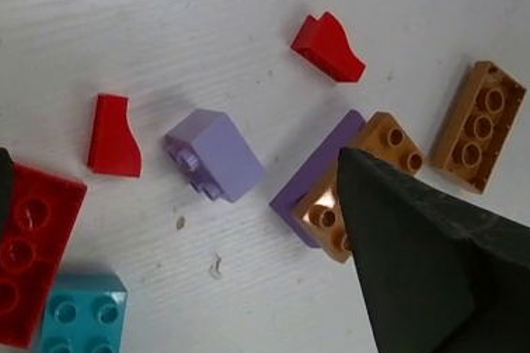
Which side of the teal brick at (76, 345) is the inner side, facing the brown brick at (478, 121), in the image, left or right? Right
To centre the brown brick at (478, 121) in the next shot, should the wrist yaw right or left? Right
Shove the teal brick at (76, 345) toward the lilac brick at (219, 153): does it go left or right in this picture? Right
Would swinging the camera left bring the red brick at (38, 248) closer to the middle of the image? Yes
Sweeping your eyes across the image from right to left, which do you reach first, the red brick at (38, 248) or the lilac brick at (219, 153)? The lilac brick
